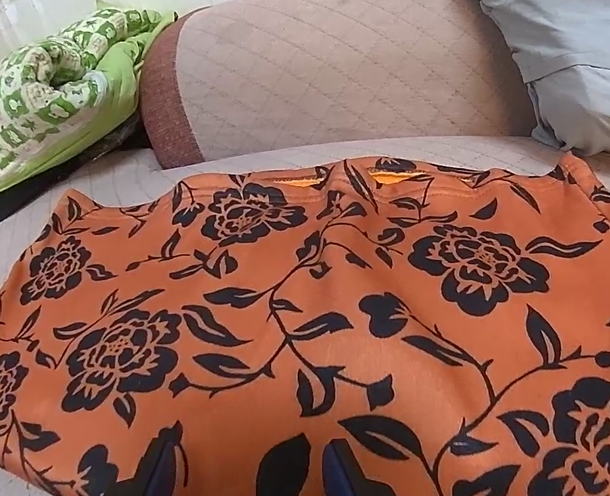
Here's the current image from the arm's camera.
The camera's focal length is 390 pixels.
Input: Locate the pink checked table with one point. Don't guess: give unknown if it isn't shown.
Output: unknown
